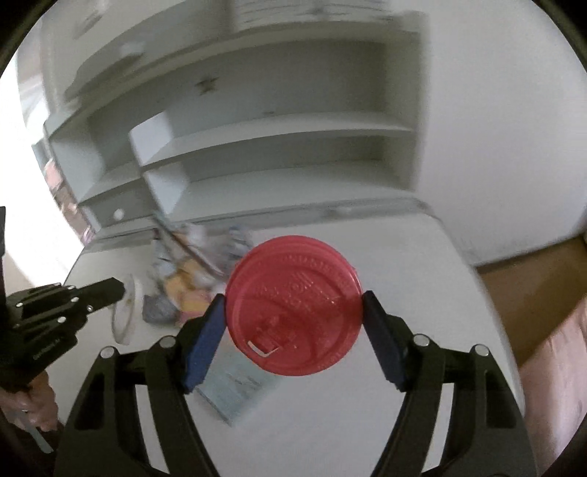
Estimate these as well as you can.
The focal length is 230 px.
1. Guess how far the surface at (267,122) is from the lens.
(1) 31 in (2) 14 in
2
2. Which sits further from the lens, the surface at (163,242) or the surface at (225,202)?
(1) the surface at (163,242) (2) the surface at (225,202)
2
3. How far away from the viewer does the surface at (441,169) sit?
(1) 21 in (2) 31 in
1
